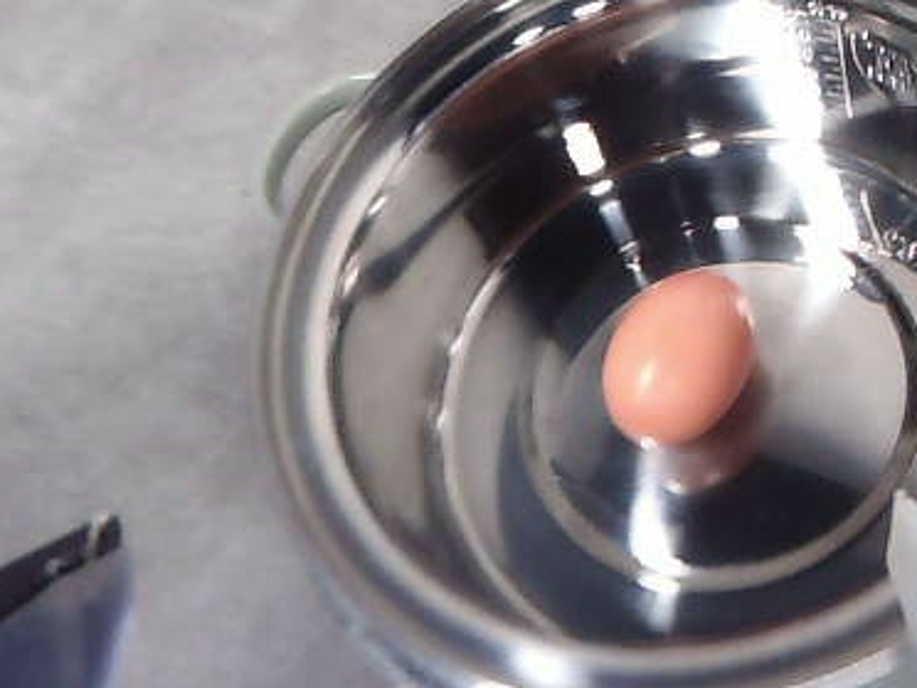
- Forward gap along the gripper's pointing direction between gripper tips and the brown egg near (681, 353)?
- 19.0 cm
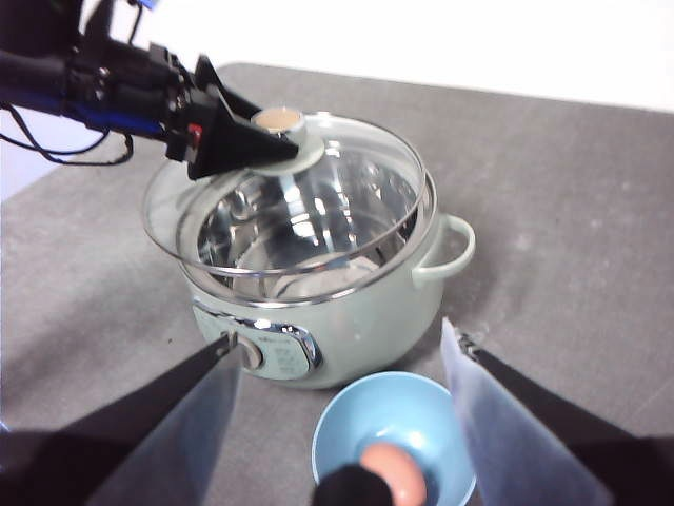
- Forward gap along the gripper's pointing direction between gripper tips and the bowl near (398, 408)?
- 20.6 cm
